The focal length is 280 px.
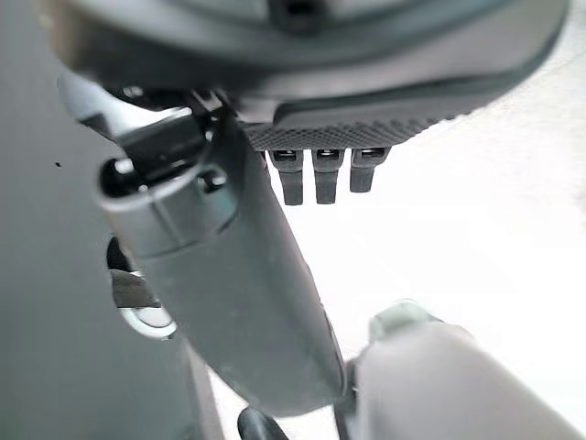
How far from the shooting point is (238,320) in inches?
2.69

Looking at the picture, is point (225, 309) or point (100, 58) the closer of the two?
point (100, 58)

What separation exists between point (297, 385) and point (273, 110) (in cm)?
7.9

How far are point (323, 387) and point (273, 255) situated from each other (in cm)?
5.3

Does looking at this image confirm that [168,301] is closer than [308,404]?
Yes

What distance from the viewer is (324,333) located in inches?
3.42

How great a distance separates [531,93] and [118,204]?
75.3cm

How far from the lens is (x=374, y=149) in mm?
126

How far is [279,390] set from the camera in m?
0.09

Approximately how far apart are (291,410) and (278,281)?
53 millimetres

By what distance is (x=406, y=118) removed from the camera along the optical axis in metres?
0.07

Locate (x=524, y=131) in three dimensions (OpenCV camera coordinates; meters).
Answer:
(0.443, -0.180, 0.530)

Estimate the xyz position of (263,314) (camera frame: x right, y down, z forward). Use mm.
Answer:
(-7, 22, 69)

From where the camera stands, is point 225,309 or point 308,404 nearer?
point 225,309

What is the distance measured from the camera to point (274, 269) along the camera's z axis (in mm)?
67

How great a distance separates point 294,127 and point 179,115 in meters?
0.03

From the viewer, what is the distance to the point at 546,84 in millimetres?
541

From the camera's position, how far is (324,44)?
0.05 m

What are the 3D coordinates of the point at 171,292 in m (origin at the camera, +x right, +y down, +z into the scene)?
(-0.027, 0.015, 0.063)

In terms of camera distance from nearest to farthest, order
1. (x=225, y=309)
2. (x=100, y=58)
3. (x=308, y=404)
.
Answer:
(x=100, y=58) → (x=225, y=309) → (x=308, y=404)

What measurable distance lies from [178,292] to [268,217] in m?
0.03

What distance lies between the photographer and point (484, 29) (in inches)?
1.84

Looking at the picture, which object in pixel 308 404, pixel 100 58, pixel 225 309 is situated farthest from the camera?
pixel 308 404
